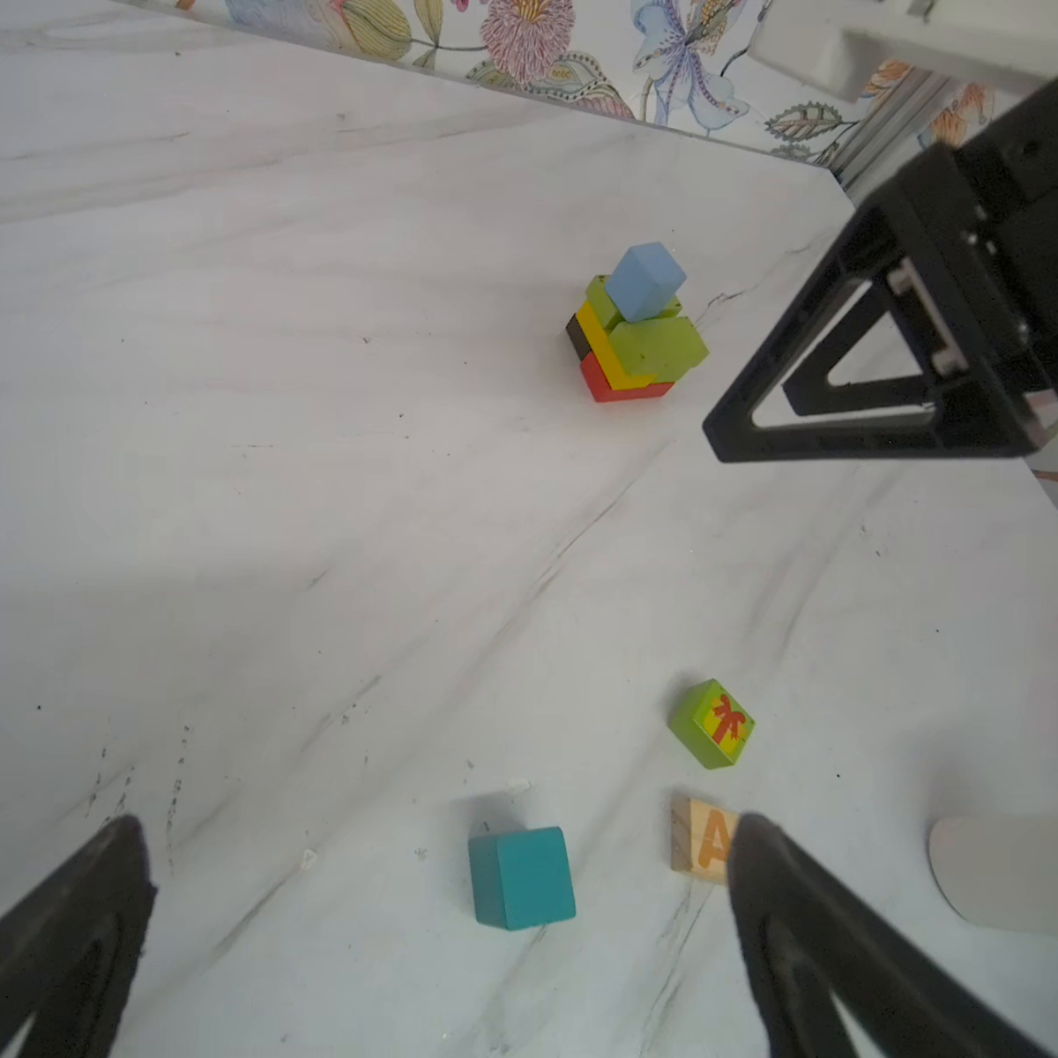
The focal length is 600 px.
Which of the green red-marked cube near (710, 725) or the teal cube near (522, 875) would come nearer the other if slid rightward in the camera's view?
the teal cube
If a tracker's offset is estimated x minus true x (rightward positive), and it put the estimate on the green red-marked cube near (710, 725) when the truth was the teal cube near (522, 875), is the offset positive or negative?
positive
